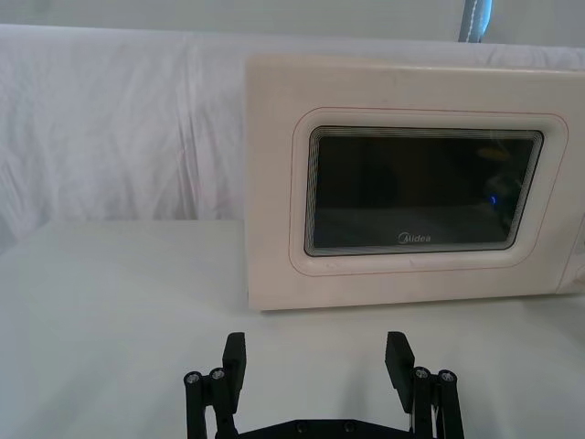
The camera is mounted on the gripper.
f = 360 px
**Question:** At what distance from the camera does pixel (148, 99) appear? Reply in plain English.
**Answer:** The camera's distance to pixel (148, 99) comes out to 611 millimeters.

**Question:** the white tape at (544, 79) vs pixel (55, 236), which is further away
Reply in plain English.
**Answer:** I can't tell, because I don't see any white tape.

